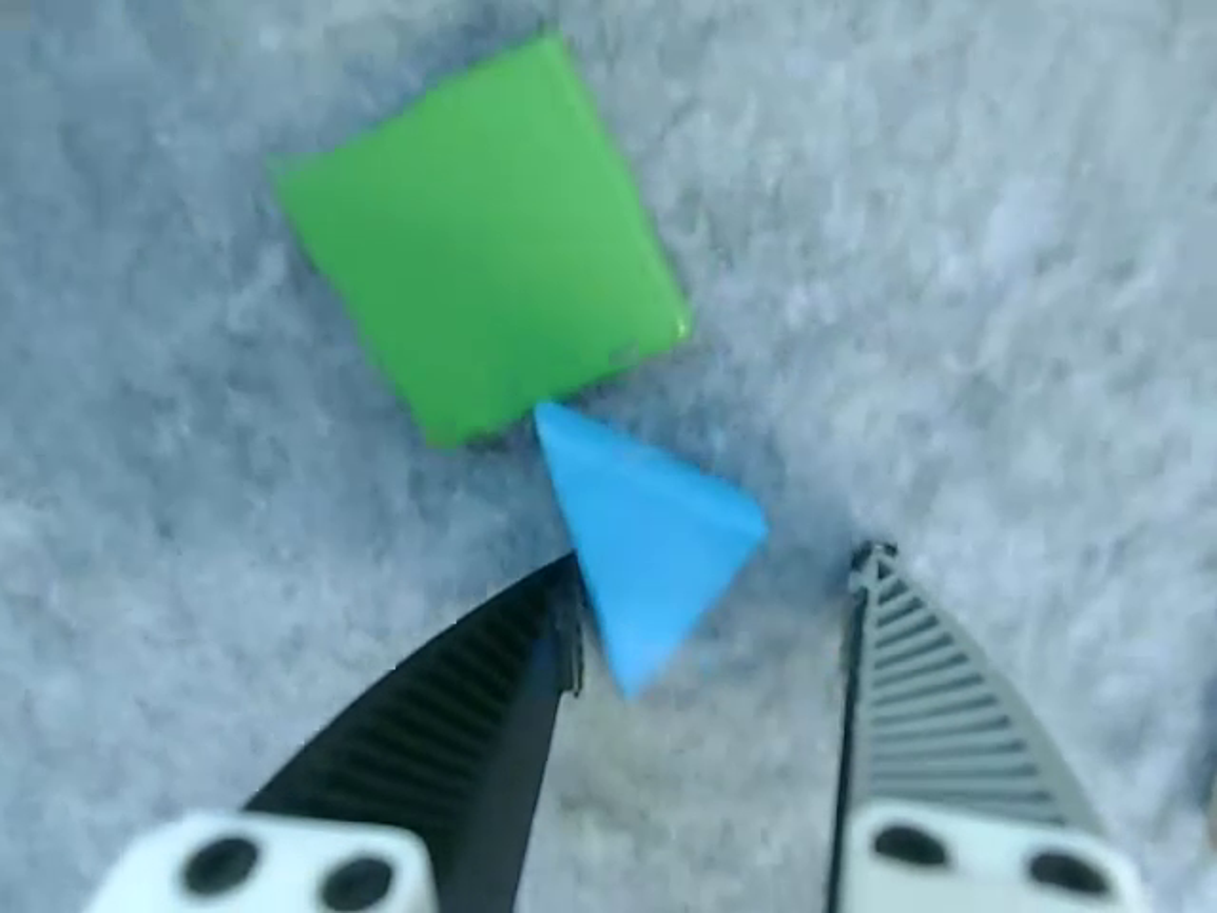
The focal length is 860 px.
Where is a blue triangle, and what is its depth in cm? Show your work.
Position in the image: (651, 537)
Opposite edges: (577, 552), (752, 499)
Size in the image = sqrt((752 - 577)^2 + (552 - 499)^2) = 183 px
Real size ≈ 2.4 cm
Depth = focal length * real size / size in the image = 860 * 2.4 / 183 = 11.3 cm
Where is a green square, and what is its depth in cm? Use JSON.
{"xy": [478, 236], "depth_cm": 9.5}
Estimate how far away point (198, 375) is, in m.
0.115
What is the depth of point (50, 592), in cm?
13.2
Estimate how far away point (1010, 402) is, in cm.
11.0
